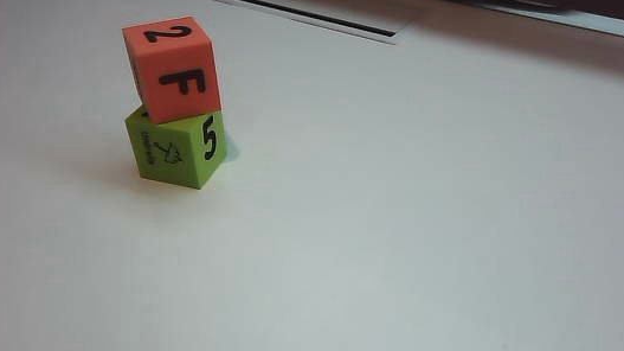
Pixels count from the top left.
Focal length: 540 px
Operator: If this photo were flipped top-to-bottom, on which side of centre would the green block at (180, 152) be: right or left?
Robot: Left.
Operator: To set a cup down right next to the green block at (180, 152), which side of the image should it go on, left or right?
Robot: Left.
Operator: Before grasping, the arm should get the orange block at (172, 59) into the image centre. Should the camera yaw left or right?
Robot: Left.
